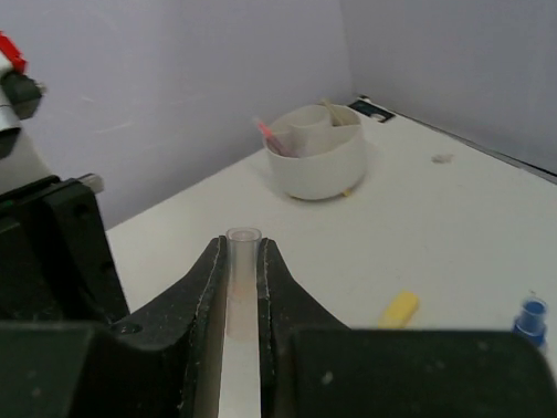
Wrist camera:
| depth reading for pixel 166,223 (centimetres) | 72 |
| measured depth of pixel 138,233 (centimetres) | 72 |
| pixel 113,364 z distance from camera (centimetres) | 4 |
| measured depth of pixel 298,312 (centimetres) | 9 |
| range pixel 113,364 to pixel 166,223 (centimetres) | 70 |
